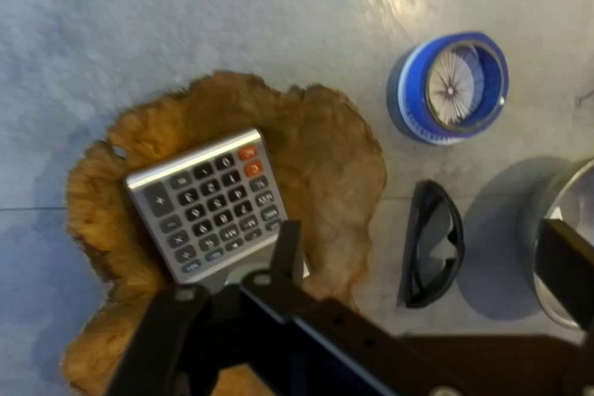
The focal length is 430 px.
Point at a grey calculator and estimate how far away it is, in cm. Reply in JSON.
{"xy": [205, 196], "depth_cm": 34.2}
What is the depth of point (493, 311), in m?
0.510
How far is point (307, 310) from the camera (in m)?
0.095
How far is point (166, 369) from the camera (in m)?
0.084
